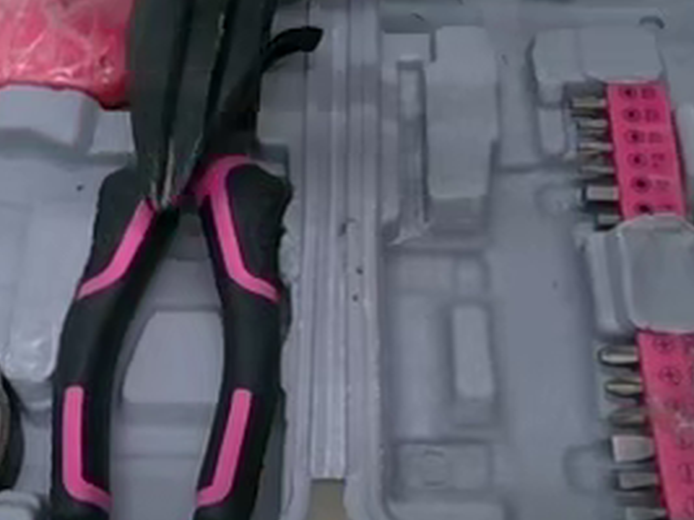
The camera sees pixel column 417, row 214 at a depth of 267 mm.
The real-world distance between the pink bit rack located at column 684, row 430 and pixel column 544, row 27 is approximately 130 mm.
From where the picture was taken, the pink bit rack located at column 684, row 430 is about 227 mm away.
The camera sees pixel column 63, row 76 at a depth of 285 mm.
The distance from pixel column 63, row 76 to pixel column 92, row 318 is 80 mm.
Between pixel column 92, row 318 and pixel column 544, row 27, the one more in the foreground is pixel column 92, row 318.
Pixel column 282, row 466 and pixel column 417, row 214 sit about 76 mm from each other.
